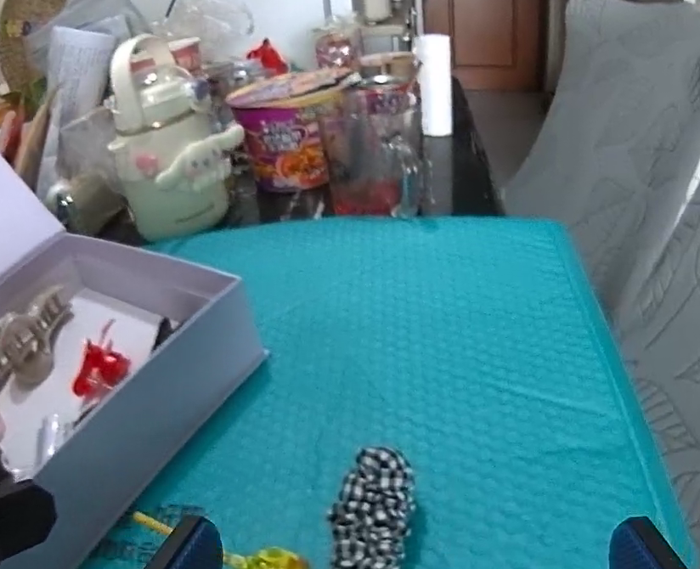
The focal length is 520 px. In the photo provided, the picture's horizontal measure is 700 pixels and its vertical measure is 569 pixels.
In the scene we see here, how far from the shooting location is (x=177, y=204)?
1.467 feet

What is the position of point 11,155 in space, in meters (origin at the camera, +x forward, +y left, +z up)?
(0.486, 0.378, 0.158)

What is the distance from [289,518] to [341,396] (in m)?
0.079

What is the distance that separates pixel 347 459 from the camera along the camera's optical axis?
9.64 inches

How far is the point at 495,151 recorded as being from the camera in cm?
267.8

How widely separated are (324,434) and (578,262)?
0.203 meters

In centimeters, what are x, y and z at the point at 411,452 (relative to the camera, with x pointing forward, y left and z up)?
(24.2, -2.9, -8.1)

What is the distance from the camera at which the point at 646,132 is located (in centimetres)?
55.6

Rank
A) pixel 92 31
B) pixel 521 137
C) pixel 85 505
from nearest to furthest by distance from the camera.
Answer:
pixel 85 505 → pixel 92 31 → pixel 521 137

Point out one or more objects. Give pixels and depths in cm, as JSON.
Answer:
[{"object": "teal bubble-wrap mat", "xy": [471, 371], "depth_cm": 27.8}, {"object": "checked scrunchie", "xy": [366, 558], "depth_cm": 17.9}]

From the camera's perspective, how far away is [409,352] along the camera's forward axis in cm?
29.8

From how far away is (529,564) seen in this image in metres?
0.182

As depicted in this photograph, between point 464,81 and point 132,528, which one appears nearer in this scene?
point 132,528

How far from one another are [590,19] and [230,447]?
0.839 meters

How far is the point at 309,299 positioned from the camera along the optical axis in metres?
0.353

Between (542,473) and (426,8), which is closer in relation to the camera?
(542,473)

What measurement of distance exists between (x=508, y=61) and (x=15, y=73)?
11.916 ft

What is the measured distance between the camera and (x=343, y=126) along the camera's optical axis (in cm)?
39.1
